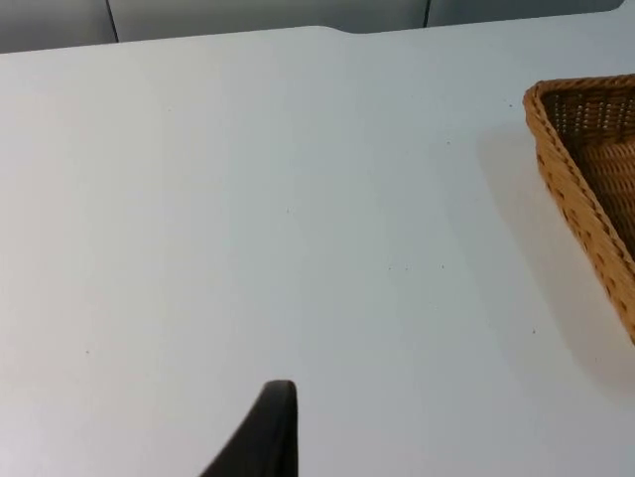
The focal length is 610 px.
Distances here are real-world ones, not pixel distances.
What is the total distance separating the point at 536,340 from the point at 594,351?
42 mm

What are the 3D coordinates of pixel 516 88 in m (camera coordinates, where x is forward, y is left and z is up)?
(0.678, -0.216, 0.177)

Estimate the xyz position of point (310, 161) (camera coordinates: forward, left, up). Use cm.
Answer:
(59.5, 1.1, 8.6)

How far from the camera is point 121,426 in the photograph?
0.414 meters

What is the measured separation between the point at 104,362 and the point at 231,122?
0.290 meters

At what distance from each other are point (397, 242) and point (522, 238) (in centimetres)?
10.9

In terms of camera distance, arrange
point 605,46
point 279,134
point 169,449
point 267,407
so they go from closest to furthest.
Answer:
point 267,407
point 169,449
point 279,134
point 605,46

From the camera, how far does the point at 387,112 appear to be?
648 mm

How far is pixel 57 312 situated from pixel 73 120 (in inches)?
9.54

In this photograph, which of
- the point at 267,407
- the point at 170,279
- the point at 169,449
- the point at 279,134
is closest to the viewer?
the point at 267,407

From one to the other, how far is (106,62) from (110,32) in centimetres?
7.7

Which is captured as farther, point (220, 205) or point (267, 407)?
point (220, 205)

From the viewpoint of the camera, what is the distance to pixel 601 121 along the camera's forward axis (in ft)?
1.940

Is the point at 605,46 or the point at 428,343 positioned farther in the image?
the point at 605,46

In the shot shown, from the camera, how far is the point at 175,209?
549mm

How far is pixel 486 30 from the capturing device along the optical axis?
75.9cm

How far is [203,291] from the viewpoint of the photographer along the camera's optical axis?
489mm

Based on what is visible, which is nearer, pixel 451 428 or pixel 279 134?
pixel 451 428

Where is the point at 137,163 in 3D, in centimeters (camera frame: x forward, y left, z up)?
(58.8, 17.7, 8.3)

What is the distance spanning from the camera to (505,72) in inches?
27.55

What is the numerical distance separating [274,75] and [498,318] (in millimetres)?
382

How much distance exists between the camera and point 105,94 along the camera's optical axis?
660 mm

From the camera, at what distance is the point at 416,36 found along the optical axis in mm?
748
